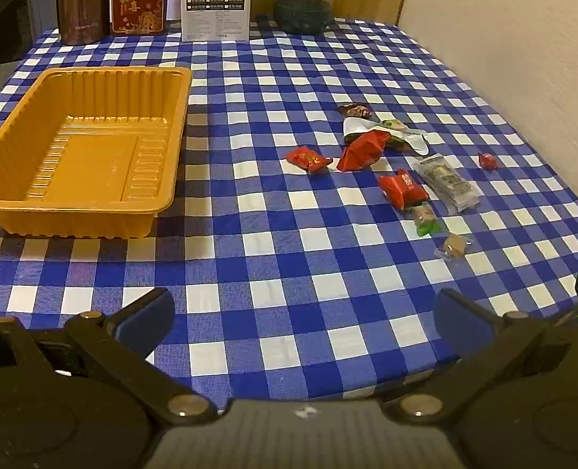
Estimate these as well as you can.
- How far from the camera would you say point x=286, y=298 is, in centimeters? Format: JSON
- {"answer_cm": 33.7}
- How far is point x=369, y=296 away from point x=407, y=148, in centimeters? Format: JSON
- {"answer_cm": 23.8}
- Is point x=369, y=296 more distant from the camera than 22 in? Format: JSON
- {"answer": false}
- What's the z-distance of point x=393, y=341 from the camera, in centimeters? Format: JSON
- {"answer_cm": 31.6}
